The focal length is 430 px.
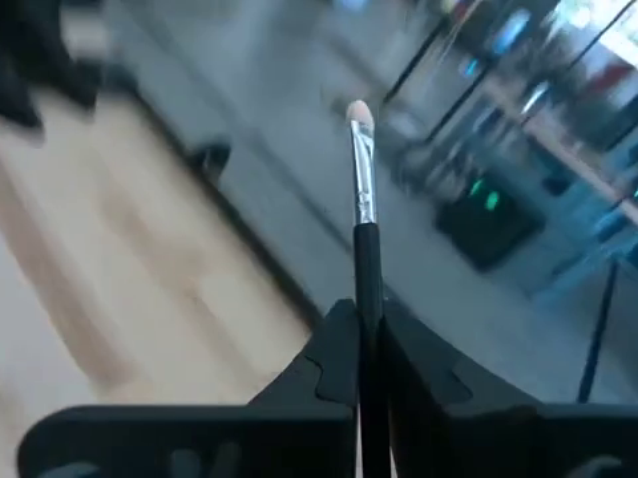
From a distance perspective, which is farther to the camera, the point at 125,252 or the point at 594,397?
the point at 594,397

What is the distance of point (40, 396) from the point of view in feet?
1.037

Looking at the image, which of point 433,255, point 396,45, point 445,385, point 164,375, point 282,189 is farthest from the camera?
point 396,45

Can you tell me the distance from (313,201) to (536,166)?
1696 mm

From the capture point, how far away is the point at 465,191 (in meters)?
2.836

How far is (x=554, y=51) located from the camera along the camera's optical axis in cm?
314.0

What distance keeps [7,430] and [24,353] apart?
5.8 cm

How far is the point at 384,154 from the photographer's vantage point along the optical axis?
3289 millimetres

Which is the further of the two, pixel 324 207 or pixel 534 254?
pixel 534 254

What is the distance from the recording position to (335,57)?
4165mm

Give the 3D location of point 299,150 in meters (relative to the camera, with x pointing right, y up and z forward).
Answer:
(-0.117, 0.544, 2.672)

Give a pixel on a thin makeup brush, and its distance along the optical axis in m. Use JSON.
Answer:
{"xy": [360, 199], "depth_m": 0.104}

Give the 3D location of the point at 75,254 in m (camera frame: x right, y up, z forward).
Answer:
(-0.229, -0.014, 0.408)

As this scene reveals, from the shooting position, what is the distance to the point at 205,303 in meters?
0.447

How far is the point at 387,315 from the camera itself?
0.311ft

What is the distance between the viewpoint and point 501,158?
3092 millimetres

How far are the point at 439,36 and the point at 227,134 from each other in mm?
2069

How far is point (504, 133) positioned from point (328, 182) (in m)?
1.430
